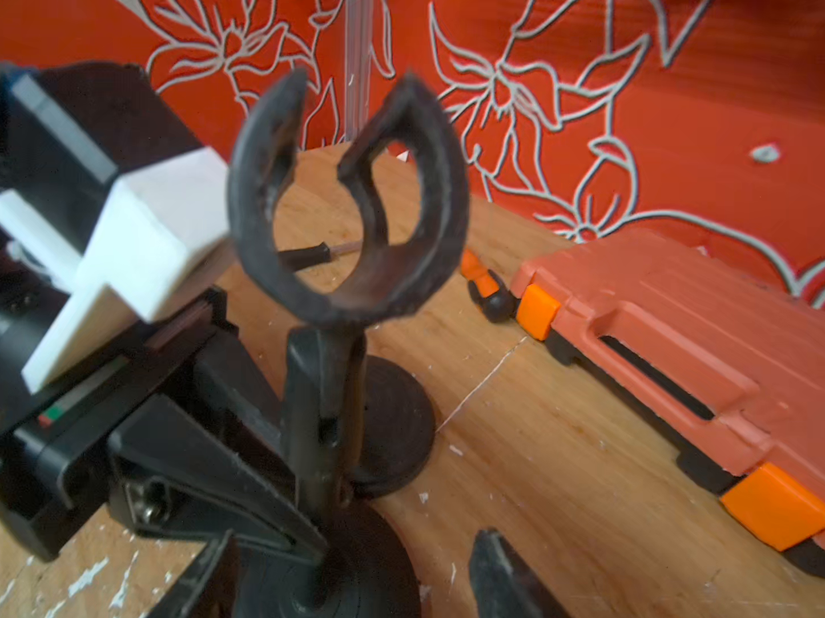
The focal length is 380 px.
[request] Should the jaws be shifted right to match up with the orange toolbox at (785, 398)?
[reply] yes
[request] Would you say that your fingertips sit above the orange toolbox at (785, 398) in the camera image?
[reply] no
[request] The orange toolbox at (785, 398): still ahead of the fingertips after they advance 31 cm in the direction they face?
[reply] no
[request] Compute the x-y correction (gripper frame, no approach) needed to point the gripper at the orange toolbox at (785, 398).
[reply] right by 27.3 cm; down by 5.6 cm
